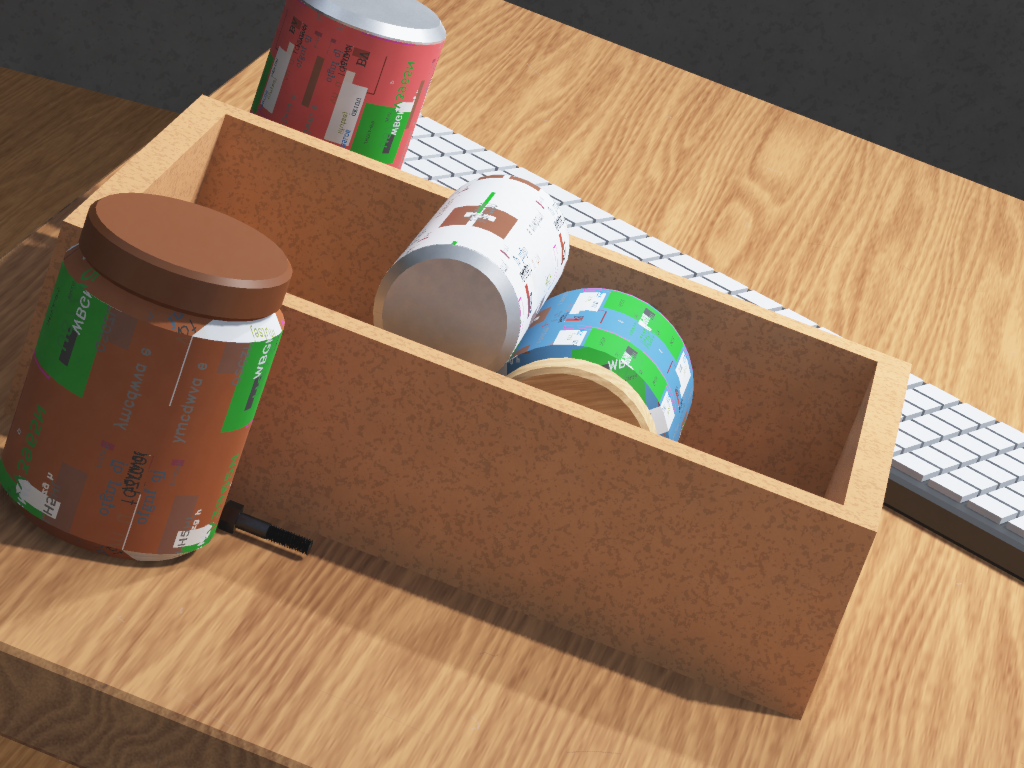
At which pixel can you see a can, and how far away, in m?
(477, 271), 1.299 m

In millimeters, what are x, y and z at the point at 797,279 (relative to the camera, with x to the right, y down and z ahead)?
(137, -50, 1771)

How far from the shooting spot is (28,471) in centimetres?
121.5

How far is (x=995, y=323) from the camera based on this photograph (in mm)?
1814

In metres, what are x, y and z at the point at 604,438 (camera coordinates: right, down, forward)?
(0.032, 0.019, 1.267)

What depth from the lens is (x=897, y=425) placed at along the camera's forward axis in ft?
4.507

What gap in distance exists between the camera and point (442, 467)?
1.280 meters

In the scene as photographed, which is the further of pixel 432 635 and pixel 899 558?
pixel 899 558

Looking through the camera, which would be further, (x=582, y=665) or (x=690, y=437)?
(x=690, y=437)

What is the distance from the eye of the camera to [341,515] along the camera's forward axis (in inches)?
50.83

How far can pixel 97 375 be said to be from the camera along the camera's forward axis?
1.194 meters

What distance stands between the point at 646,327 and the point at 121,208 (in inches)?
9.69

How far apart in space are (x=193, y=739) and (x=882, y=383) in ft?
1.269

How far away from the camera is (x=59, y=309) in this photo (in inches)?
47.44

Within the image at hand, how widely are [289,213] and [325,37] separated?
0.073m

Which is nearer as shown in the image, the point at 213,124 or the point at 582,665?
the point at 582,665

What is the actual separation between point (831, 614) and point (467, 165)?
19.07 inches

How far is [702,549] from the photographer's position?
50.12 inches
